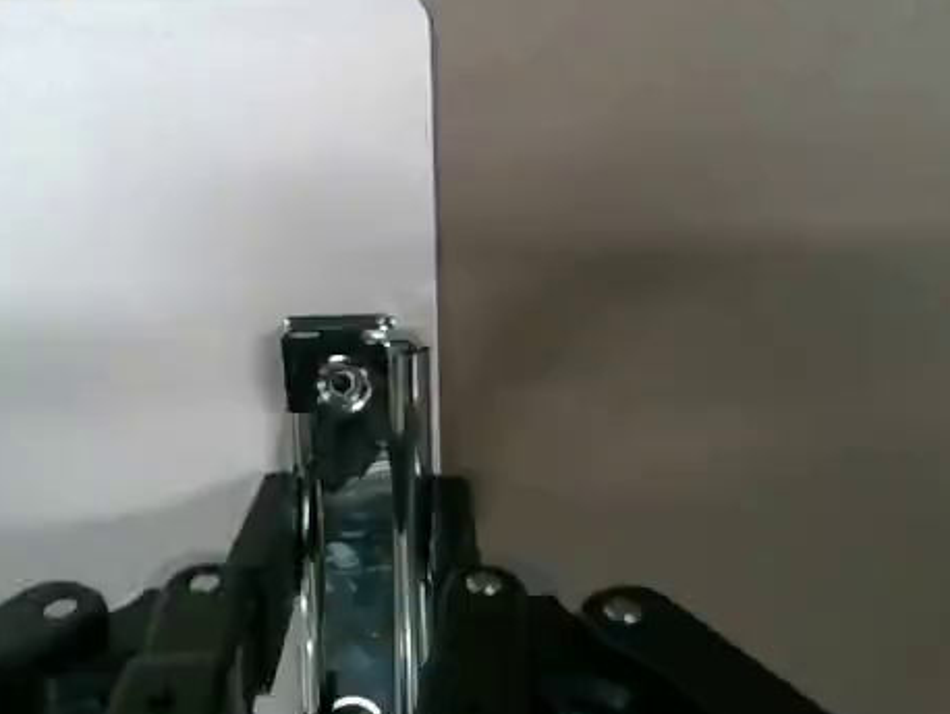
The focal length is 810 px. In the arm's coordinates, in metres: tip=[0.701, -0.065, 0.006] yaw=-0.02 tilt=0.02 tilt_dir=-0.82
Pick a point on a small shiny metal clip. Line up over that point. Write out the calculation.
Small shiny metal clip: pixel (351, 434)
Going straight down, the gripper lands at: (369, 519)
Error right in the picture ≈ -0.002 m
Error up in the picture ≈ 0.020 m
Picture right, in the arm's axes = (cos(yaw), sin(yaw)) = (cos(-0.02), sin(-0.02)) = (1.000, -0.020)
Picture up, in the arm's axes = (-sin(yaw), cos(yaw)) = (0.020, 1.000)
Move = error right × picture right + error up × picture up = -0.002 × (1.000, -0.020) + 0.020 × (0.020, 1.000) = (-0.002, 0.020) m
New position = tip + move = (0.701, -0.065) + (-0.002, 0.020) = (0.699, -0.045) m
Length of the move = √((-0.002)² + 0.020²) = 0.02010 m
Lined up already (within 0.02 m)? 0.02010 ≥ 0.02, so no
